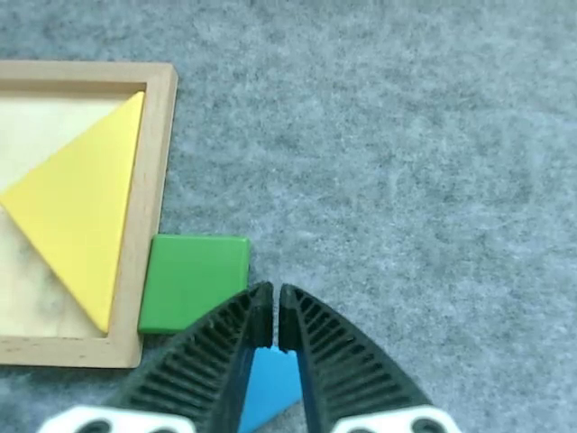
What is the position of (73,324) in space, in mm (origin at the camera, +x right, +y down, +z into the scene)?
(-80, 38, 144)

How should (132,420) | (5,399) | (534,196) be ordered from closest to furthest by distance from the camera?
(132,420) → (5,399) → (534,196)

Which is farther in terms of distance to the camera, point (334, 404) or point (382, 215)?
point (382, 215)

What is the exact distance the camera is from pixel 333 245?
157mm

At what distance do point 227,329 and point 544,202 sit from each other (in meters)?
0.13

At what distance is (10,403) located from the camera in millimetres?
140

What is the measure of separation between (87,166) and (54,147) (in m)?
0.02

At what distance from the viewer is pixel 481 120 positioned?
17.4 cm

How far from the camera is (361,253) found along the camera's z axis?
157mm

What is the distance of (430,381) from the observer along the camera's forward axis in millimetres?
143

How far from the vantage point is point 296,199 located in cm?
16.3

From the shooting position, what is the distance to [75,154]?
0.16 metres

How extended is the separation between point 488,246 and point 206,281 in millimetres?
107

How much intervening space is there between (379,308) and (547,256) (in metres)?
0.07

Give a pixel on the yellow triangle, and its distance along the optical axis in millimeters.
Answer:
(76, 216), 150 millimeters

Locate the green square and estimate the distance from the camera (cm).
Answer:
[194,282], 14.4 cm

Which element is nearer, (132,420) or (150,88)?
(132,420)

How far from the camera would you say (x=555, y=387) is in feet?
0.47

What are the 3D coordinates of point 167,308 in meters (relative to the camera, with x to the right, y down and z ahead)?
(-0.046, 0.032, 0.142)
